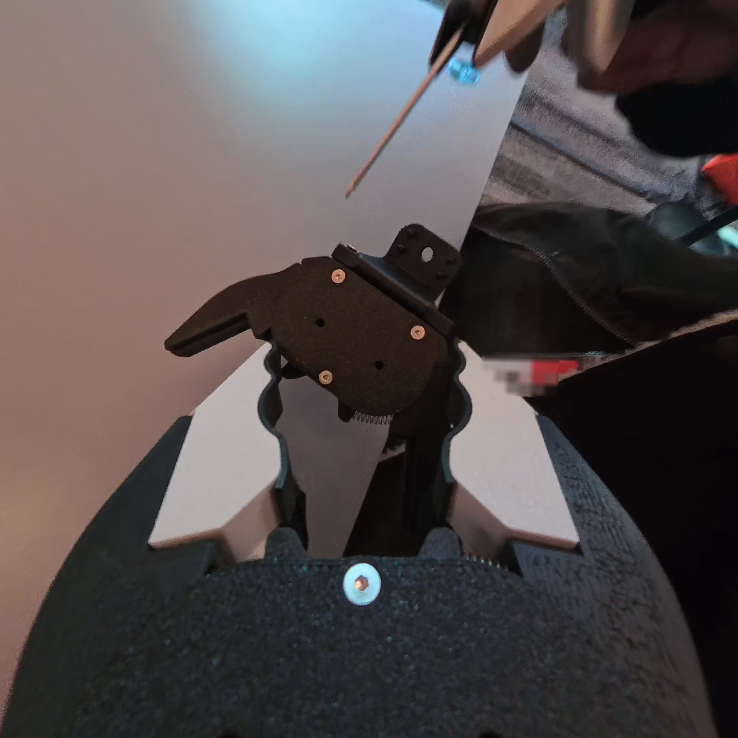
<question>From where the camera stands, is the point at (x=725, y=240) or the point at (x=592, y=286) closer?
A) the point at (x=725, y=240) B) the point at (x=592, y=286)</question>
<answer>B</answer>
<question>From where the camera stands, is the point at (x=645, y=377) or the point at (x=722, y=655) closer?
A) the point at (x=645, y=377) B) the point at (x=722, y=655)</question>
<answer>B</answer>
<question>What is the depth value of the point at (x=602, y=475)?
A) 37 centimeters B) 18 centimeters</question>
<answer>B</answer>
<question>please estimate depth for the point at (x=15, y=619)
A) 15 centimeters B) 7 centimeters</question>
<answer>A</answer>
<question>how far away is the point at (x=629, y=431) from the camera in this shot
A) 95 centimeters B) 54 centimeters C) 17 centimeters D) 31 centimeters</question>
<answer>C</answer>
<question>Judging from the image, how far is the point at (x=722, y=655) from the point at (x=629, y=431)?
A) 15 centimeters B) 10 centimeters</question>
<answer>B</answer>
